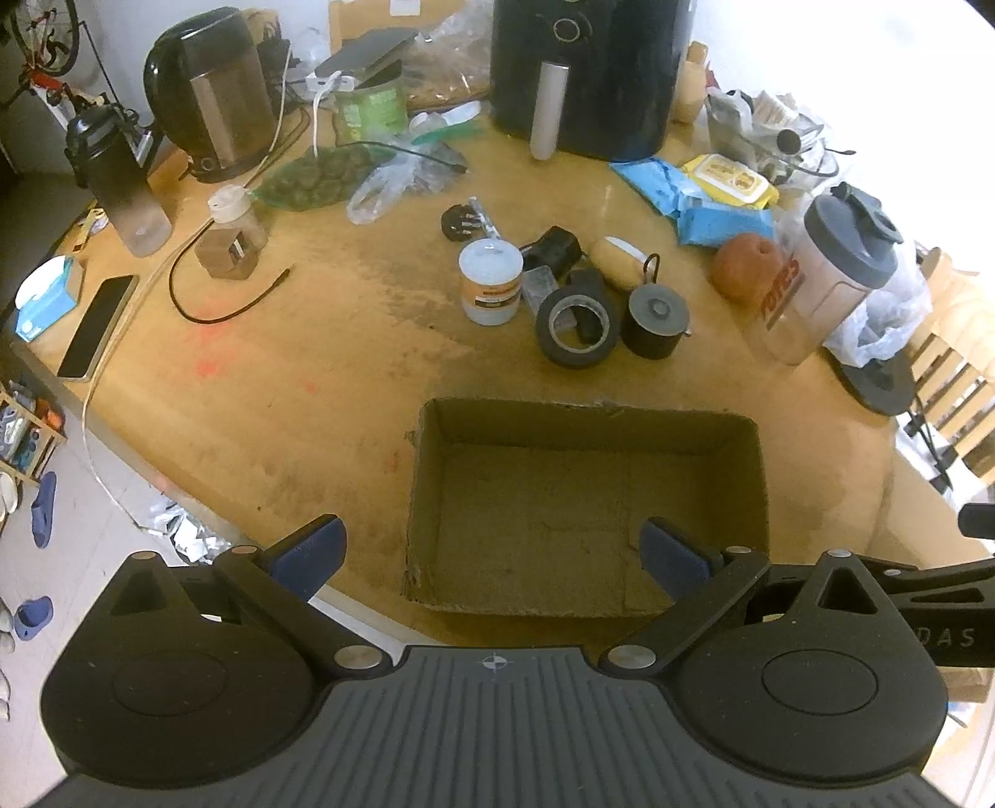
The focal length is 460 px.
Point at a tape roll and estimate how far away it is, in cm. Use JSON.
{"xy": [564, 298], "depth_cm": 38.7}
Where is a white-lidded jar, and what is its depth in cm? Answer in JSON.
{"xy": [489, 262], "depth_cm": 37.4}
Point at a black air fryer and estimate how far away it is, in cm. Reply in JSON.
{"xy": [606, 60], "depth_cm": 41.1}
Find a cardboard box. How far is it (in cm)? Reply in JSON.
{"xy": [530, 500], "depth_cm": 33.9}
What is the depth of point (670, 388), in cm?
39.2
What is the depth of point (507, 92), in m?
0.50
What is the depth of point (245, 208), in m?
0.41
